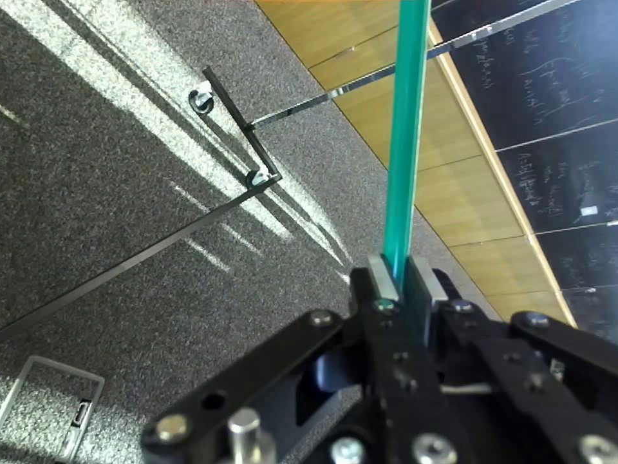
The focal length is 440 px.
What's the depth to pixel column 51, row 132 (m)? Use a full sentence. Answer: Pixel column 51, row 132 is at a depth of 1.205m.
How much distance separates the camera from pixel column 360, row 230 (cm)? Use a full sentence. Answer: In camera coordinates, pixel column 360, row 230 has a depth of 254.8cm.
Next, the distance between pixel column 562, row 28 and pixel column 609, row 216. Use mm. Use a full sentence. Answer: The straight-line distance between pixel column 562, row 28 and pixel column 609, row 216 is 1653mm.
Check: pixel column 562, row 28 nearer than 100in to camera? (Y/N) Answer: Y
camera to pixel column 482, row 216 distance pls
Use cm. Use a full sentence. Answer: The distance between the lens and pixel column 482, row 216 is 329.3cm.
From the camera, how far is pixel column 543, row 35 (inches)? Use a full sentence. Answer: Measured from the camera, pixel column 543, row 35 is 78.8in away.
